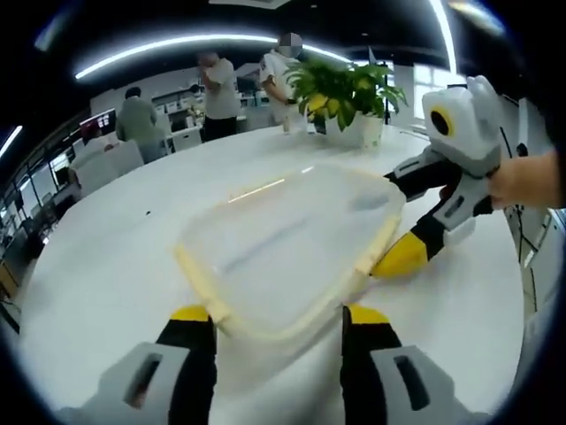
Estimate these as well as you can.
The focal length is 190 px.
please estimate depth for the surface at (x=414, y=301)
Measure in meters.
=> Approximately 0.123 meters.
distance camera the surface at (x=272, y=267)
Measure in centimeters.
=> Approximately 16.4 centimeters.
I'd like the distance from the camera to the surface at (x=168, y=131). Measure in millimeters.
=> Approximately 2214 millimeters.
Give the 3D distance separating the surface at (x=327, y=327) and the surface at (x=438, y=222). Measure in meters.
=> Approximately 0.116 meters.
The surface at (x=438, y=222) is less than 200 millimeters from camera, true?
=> Yes.
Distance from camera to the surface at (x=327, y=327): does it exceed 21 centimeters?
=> No.
